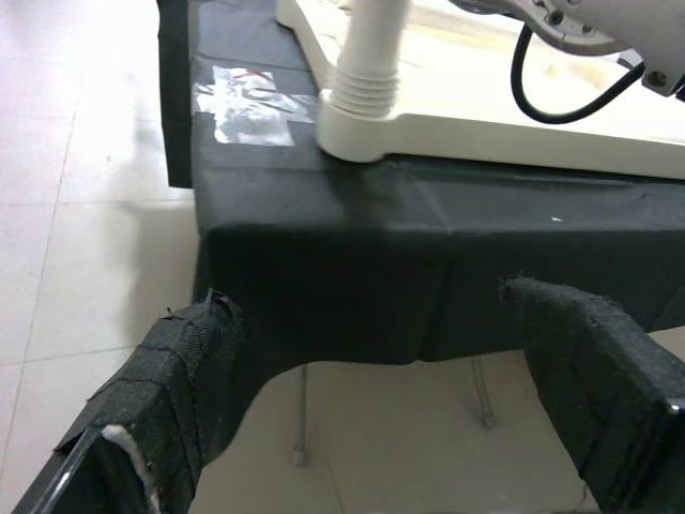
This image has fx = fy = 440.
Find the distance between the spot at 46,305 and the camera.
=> ~97.2 centimeters
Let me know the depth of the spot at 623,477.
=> ~6.6 centimeters
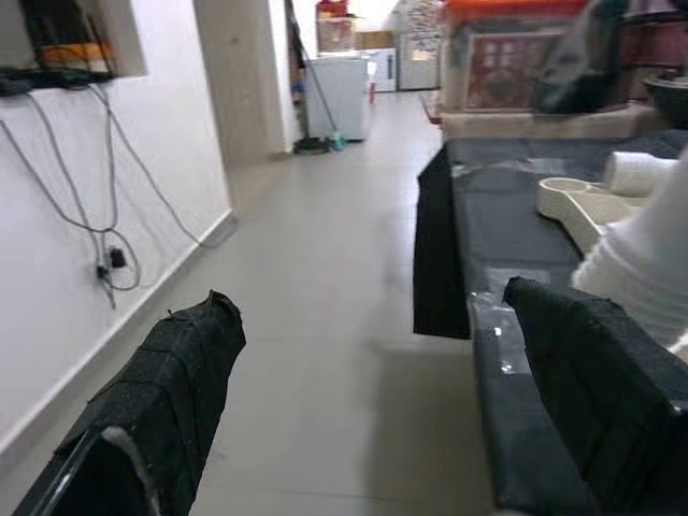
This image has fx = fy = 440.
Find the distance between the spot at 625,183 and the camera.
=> ~46.1 centimeters
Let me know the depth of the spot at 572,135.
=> ~112.9 centimeters
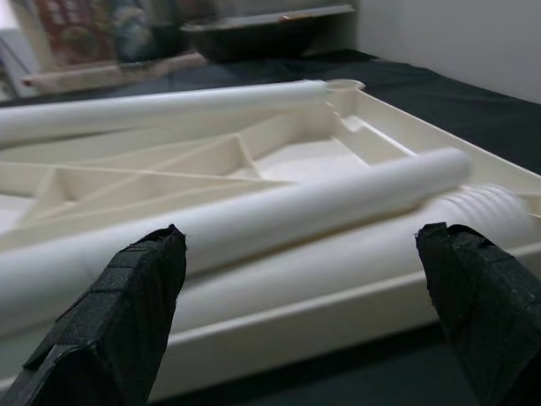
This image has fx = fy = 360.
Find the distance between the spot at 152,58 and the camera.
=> ~106.0 centimeters
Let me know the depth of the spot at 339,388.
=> ~14.6 centimeters
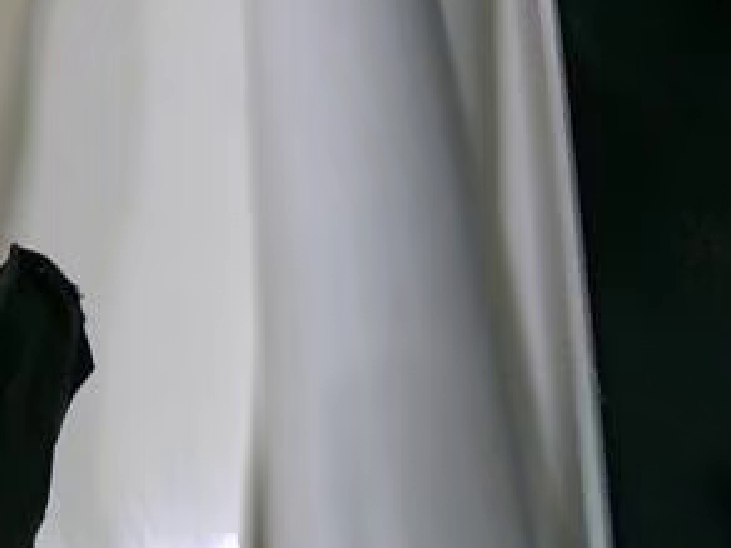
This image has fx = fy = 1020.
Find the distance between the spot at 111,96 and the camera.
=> ~19.1 centimeters
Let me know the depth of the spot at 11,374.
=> ~8.7 centimeters
